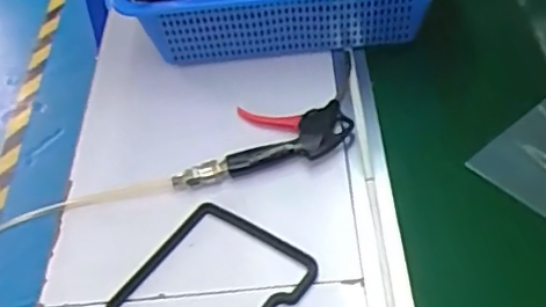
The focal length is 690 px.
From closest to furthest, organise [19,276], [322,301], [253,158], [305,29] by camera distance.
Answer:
[322,301]
[253,158]
[305,29]
[19,276]

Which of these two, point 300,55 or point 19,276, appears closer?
point 300,55

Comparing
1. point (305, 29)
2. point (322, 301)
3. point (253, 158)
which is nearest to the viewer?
point (322, 301)

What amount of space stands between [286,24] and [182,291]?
330 millimetres

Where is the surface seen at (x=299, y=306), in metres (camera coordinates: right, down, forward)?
(0.023, 0.134, 0.606)

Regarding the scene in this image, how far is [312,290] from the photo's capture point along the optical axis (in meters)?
0.615

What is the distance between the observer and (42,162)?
5.528ft

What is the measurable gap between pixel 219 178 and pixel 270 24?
0.643 ft

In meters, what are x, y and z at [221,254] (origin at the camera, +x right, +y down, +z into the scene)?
(-0.048, 0.095, 0.650)

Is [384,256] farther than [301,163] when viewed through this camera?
No

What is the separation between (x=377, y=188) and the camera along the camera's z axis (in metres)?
0.692

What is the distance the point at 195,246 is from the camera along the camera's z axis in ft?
2.174

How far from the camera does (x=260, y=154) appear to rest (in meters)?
0.710

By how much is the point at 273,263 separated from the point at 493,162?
0.844 feet

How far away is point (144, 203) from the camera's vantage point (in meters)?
0.692

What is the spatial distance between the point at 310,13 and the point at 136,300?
365 millimetres

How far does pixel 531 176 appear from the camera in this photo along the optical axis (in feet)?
2.285

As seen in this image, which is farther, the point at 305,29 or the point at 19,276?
the point at 19,276

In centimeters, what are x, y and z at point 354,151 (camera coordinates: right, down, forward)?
(8.5, -0.3, 71.6)

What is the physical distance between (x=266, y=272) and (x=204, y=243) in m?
0.073

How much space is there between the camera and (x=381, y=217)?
0.674 metres

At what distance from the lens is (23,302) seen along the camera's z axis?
149.3 centimetres

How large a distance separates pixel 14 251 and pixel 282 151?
0.986m
